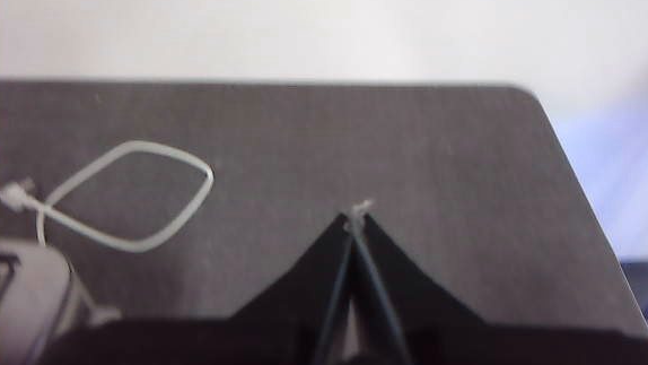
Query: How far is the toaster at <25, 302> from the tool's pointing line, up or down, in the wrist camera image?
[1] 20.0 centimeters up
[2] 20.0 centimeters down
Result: [2]
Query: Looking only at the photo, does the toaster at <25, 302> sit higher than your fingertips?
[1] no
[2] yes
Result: [1]
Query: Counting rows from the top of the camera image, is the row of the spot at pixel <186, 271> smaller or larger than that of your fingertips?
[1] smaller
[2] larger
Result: [2]
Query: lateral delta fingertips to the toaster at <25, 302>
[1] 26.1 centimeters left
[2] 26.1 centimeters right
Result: [1]
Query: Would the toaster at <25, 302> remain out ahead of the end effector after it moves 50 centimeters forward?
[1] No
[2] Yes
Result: [1]
